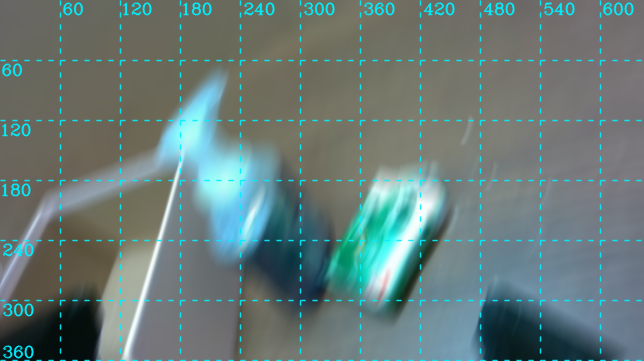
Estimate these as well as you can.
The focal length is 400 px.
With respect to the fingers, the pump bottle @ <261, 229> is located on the left.
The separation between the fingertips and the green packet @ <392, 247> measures 18.9 cm.
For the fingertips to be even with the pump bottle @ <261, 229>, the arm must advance 13.5 cm.
